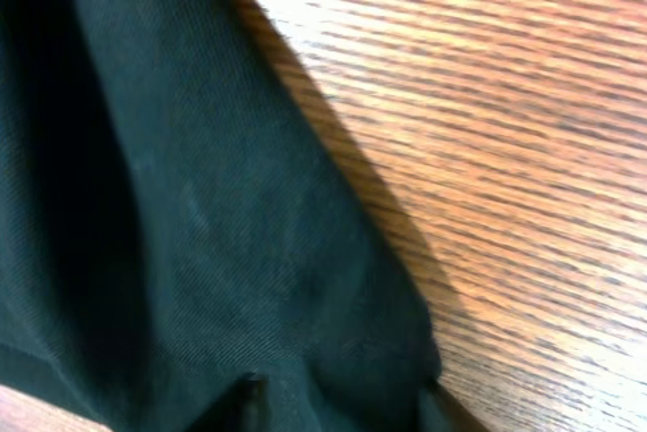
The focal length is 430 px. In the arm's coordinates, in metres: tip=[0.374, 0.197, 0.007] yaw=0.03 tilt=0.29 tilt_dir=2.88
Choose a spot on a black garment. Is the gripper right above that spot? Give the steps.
Black garment: at (159, 259)
Spot straight below the gripper: (350, 363)
Offset right in the picture ≈ -0.054 m
Offset up in the picture ≈ 0.021 m
Picture right, in the arm's axes = (cos(yaw), sin(yaw)) = (cos(0.03), sin(0.03)) = (1.000, 0.030)
Picture up, in the arm's axes = (-sin(yaw), cos(yaw)) = (-0.030, 1.000)
Move = offset right · picture right + offset up · picture up = -0.054 · (1.000, 0.030) + 0.021 · (-0.030, 1.000) = (-0.055, 0.019) m
New position = tip + move = (0.374, 0.197) + (-0.055, 0.019) = (0.319, 0.216) m
Length of the move = √((-0.055)² + 0.019²) = 0.058 m
Lined up (within 0.02 m)? 0.058 ≥ 0.02, so no
